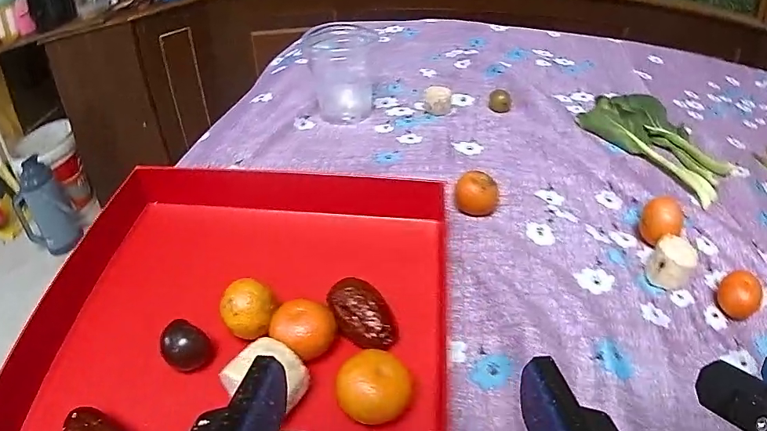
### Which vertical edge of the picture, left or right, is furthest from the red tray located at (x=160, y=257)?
right

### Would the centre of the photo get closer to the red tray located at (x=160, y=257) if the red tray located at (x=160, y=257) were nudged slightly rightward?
yes

